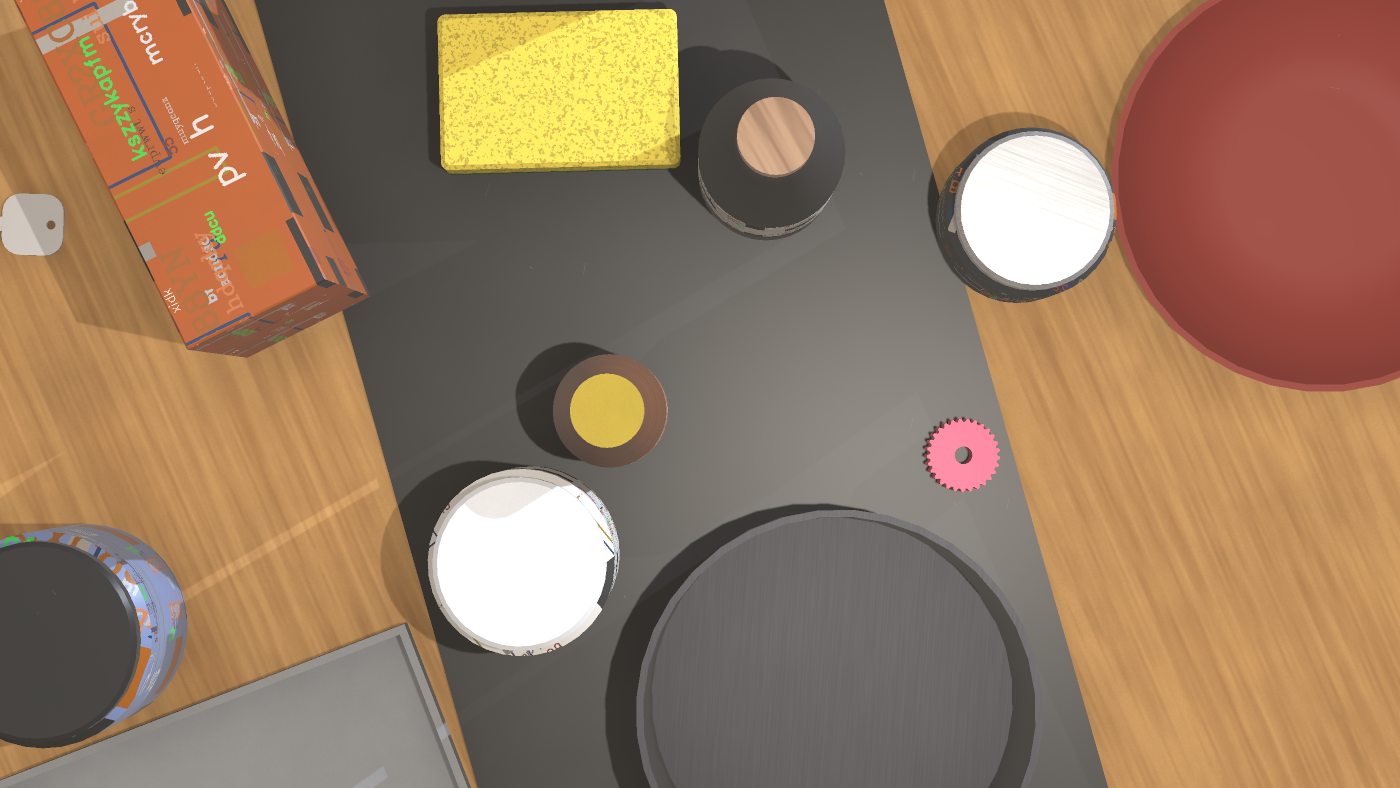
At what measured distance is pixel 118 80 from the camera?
1.569 metres

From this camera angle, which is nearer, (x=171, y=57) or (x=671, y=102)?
(x=171, y=57)

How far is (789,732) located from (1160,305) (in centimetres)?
24.8

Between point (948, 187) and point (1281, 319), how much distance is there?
0.170 meters

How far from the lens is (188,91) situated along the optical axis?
156.9 cm

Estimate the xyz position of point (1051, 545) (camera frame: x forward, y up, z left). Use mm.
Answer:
(1781, -67, -155)

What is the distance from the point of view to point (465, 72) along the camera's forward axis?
68.62 inches

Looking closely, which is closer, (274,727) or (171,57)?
(171,57)

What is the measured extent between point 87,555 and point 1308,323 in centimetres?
54.2

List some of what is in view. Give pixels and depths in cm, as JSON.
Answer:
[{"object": "bottle", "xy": [769, 158], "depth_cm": 154.8}]

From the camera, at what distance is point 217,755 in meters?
1.774

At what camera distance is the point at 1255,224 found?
1.778 meters

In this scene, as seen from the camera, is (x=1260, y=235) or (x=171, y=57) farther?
(x=1260, y=235)

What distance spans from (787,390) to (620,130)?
0.139 meters

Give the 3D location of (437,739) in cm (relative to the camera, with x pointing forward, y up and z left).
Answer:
(177.4, -15.2, 11.6)

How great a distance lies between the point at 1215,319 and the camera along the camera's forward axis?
1.761m

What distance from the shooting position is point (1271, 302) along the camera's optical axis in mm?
1774

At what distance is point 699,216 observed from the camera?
177.9 cm
